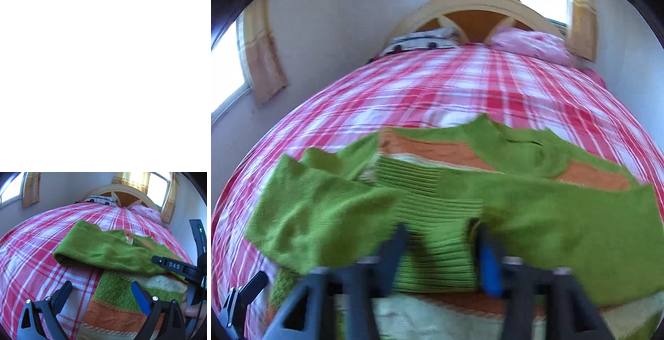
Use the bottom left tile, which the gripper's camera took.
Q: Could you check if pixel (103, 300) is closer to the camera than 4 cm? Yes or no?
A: No
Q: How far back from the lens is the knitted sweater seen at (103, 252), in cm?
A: About 14 cm
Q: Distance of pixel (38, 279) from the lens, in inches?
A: About 4 in
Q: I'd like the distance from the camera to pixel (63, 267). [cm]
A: About 13 cm
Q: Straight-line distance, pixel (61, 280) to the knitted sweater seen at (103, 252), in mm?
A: About 84 mm
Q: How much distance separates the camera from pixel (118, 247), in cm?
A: About 17 cm
